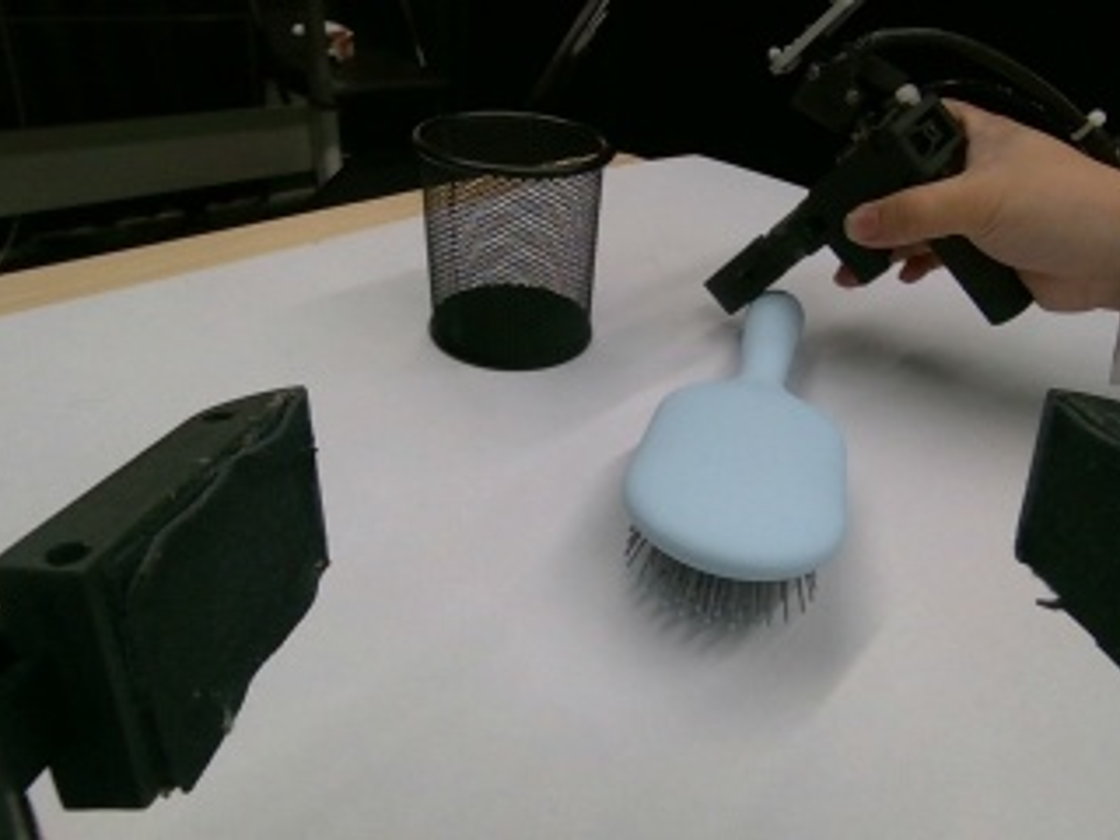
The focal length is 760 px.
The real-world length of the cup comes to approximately 12.7 centimeters.
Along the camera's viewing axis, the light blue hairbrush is 24.4 centimeters out.
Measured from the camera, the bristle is 25.9 centimeters away.
